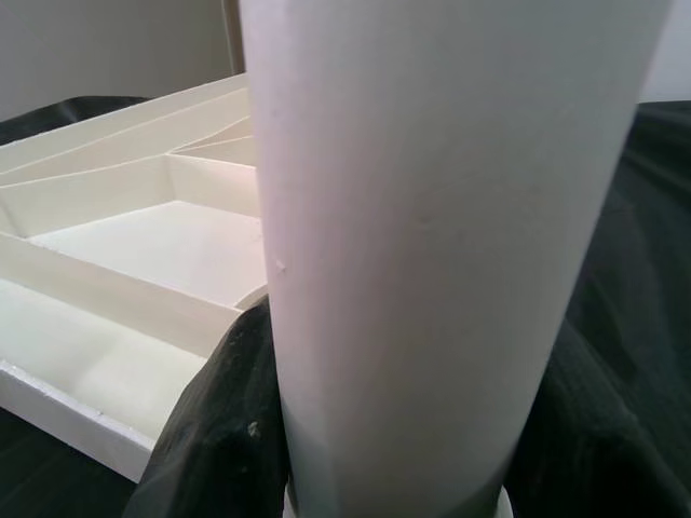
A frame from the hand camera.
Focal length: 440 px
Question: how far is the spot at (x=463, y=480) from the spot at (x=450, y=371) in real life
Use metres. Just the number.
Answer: 0.018

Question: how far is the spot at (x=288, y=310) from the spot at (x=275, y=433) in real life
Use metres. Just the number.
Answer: 0.019

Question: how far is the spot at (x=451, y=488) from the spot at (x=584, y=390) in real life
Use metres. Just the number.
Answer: 0.022

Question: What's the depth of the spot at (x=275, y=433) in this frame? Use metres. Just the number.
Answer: 0.060

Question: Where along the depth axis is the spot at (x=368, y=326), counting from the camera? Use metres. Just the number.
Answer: 0.051

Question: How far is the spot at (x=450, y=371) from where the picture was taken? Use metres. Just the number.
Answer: 0.052

